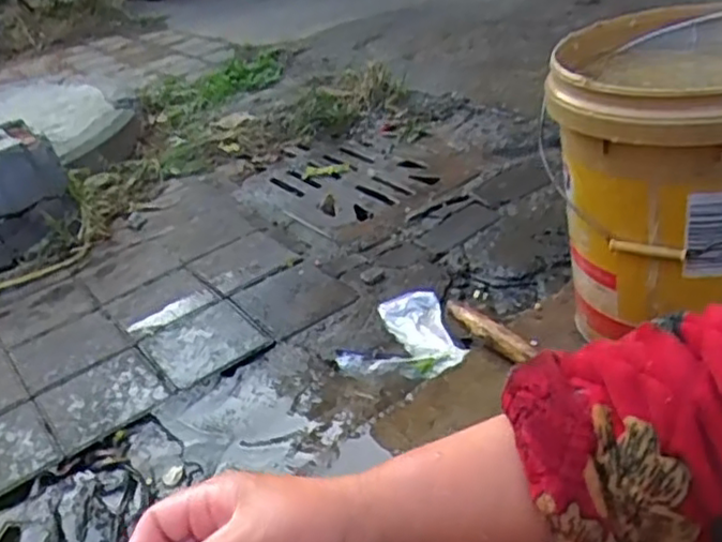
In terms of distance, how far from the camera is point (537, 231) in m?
1.456

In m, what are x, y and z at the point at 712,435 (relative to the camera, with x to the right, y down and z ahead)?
(0.149, 0.070, 0.301)

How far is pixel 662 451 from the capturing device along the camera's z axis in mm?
309

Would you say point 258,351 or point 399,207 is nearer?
point 258,351

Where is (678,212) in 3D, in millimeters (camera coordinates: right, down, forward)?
(345, -63, 772)

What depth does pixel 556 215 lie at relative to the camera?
1.487 m

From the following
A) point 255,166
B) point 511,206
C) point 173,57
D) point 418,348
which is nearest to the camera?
point 418,348

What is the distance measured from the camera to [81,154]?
1853 millimetres

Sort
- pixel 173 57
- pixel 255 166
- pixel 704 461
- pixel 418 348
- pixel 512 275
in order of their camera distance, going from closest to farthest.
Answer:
pixel 704 461 < pixel 418 348 < pixel 512 275 < pixel 255 166 < pixel 173 57

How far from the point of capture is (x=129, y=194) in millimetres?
1825

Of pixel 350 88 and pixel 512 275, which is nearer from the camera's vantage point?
pixel 512 275

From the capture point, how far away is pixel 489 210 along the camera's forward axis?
1.530 meters

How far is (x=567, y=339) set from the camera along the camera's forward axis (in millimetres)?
974

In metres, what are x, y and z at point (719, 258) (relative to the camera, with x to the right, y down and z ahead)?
(0.395, -0.014, 0.784)

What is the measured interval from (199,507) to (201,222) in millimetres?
1368

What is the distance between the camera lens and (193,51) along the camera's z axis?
2622 millimetres

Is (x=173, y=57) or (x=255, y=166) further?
(x=173, y=57)

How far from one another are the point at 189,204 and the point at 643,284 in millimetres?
1210

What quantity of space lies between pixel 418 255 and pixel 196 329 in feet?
1.513

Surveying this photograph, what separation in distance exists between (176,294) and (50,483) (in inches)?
18.25

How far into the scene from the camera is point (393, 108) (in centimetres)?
192.8

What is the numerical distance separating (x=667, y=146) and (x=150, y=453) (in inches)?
33.29

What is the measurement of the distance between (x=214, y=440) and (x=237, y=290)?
0.396 m
